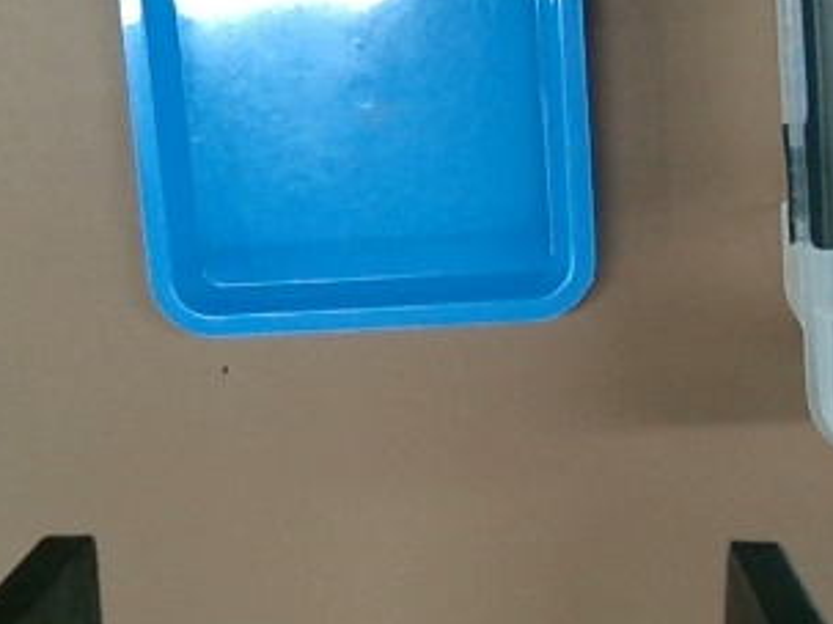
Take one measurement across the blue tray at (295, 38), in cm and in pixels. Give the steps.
Real size: about 26.2 cm
Opposite edges: (128, 50), (581, 19)
Size in the image = sqrt((581 - 128)^2 + (50 - 19)^2) = 454 px
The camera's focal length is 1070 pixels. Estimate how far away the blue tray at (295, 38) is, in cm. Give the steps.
Depth = focal length * real size / size in the image = 1070 * 26.2 / 454 = 61.7 cm
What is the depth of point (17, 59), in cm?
64.5
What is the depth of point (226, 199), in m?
0.65
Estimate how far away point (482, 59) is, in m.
0.63
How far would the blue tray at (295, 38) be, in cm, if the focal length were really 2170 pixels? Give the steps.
Depth = focal length * real size / size in the image = 2170 * 26.2 / 454 = 125.2 cm
